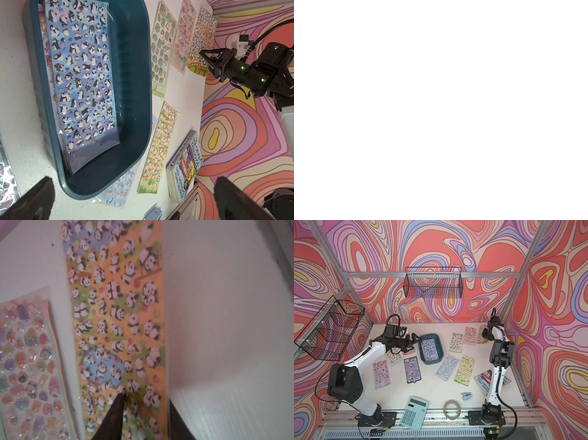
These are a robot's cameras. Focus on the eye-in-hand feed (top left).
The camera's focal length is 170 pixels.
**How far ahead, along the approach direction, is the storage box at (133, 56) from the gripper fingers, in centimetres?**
20.9

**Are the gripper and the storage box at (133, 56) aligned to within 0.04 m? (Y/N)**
Y

